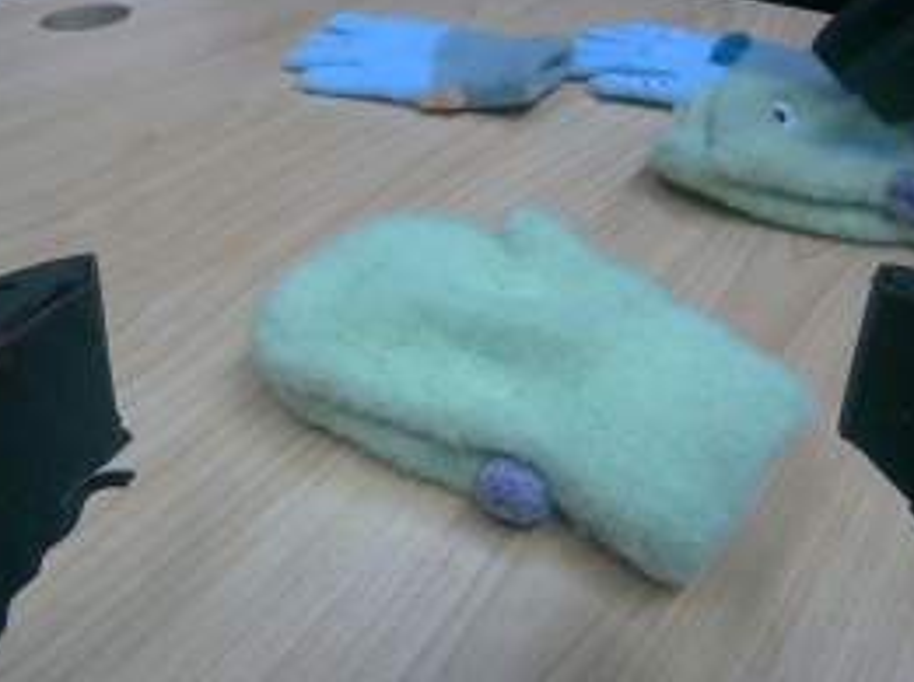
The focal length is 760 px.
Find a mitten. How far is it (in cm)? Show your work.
Location: (471, 344)
Endpoints: (313, 258), (757, 489)
Size in the image = sqrt((757 - 313)^2 + (489 - 258)^2) = 500 px
Actual size ≈ 10.6 cm
Distance = focal length * actual size / size in the image = 760 * 10.6 / 500 = 16.1 cm
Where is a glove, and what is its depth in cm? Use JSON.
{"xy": [435, 64], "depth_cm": 32.5}
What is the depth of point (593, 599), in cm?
13.8
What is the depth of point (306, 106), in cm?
31.9
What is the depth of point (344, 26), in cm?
37.2
